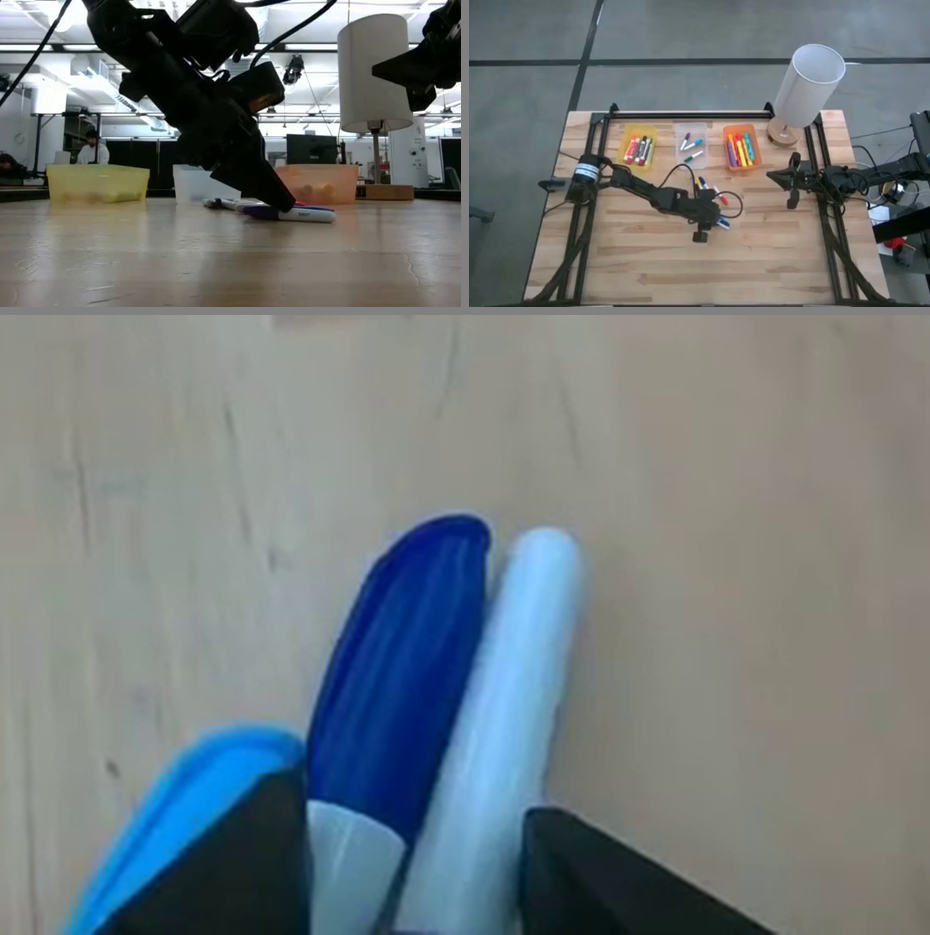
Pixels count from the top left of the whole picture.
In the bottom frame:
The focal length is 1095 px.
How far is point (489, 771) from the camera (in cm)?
11.0
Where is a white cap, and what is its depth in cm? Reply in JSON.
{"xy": [499, 704], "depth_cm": 11.3}
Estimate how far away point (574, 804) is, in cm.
11.7
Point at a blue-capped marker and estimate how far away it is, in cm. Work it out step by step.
Position in the image: (402, 653)
Edges: (308, 777), (423, 814)
Apparent span = √((423 - 308)² + (814 - 777)²) = 121 px
True span ≈ 1.2 cm
Depth = focal length × true span / apparent span = 1095 × 1.2 / 121 = 10.9 cm
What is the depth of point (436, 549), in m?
0.120
